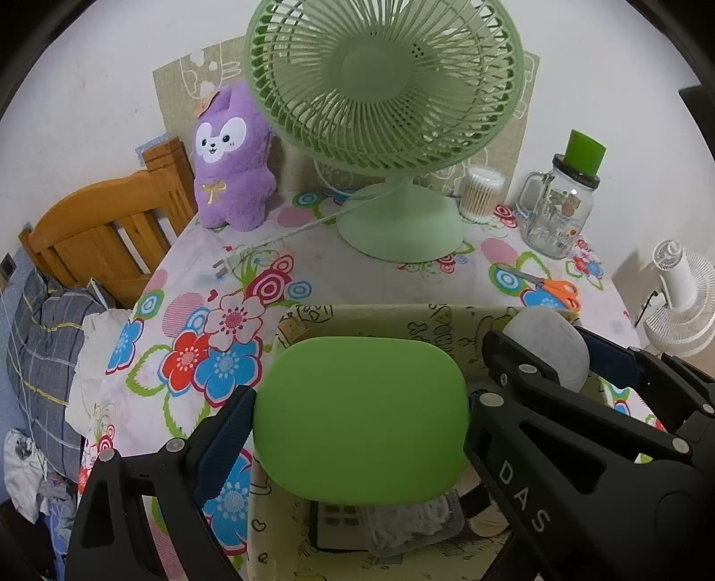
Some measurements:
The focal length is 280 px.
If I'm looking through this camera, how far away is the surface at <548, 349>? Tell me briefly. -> That's 0.107 m.
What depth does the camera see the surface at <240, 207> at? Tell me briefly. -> 0.331 m.
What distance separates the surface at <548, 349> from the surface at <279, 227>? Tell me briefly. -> Roughly 0.353 m in a straight line.
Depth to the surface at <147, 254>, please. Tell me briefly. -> 0.496 m.
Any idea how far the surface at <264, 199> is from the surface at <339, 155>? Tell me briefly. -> Best guess: 0.185 m.
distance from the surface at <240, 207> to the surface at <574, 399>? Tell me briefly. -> My estimate is 0.392 m.
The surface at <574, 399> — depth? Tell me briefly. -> The camera is 0.061 m from the surface at <574, 399>.
